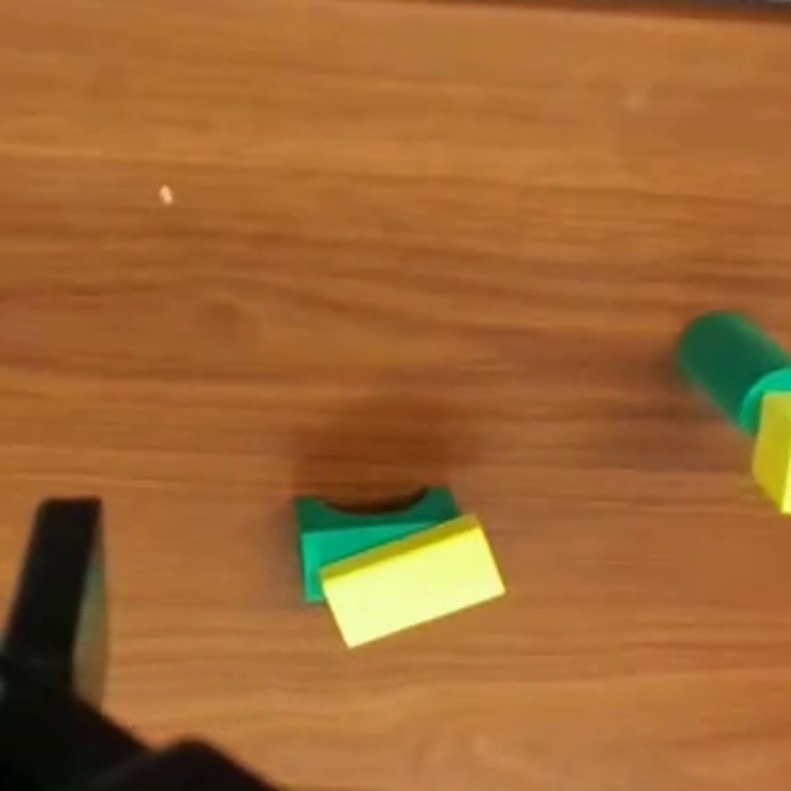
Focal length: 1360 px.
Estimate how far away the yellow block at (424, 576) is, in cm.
51.8
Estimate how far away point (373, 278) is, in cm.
49.3
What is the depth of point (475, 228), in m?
0.489
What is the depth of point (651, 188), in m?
0.486
